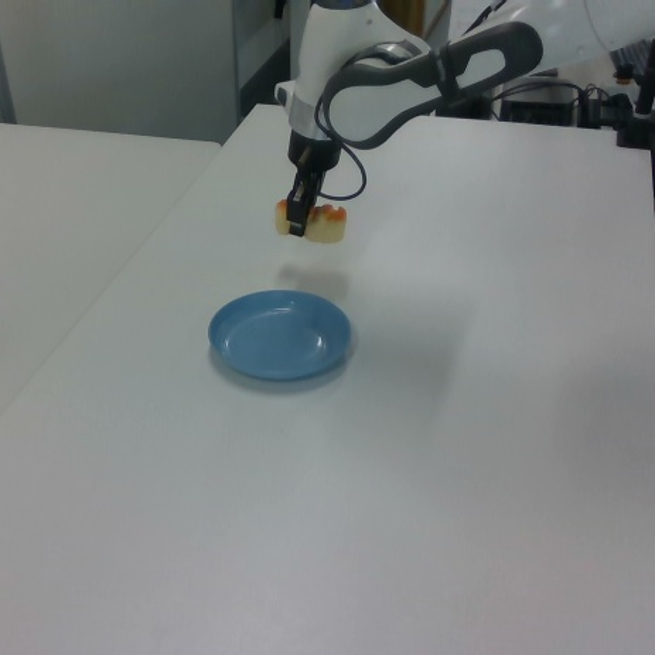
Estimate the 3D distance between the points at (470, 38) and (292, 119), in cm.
29.9
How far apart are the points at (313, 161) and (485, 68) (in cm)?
31.3
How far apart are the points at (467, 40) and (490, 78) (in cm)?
4.8
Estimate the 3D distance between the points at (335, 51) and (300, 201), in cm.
21.8
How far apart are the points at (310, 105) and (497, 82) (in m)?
0.27
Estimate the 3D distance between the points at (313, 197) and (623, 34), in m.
0.47
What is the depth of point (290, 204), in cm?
123.5
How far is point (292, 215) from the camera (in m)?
1.27
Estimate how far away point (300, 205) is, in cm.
122.8
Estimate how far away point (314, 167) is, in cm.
120.9
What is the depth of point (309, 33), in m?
1.09
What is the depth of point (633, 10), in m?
0.86
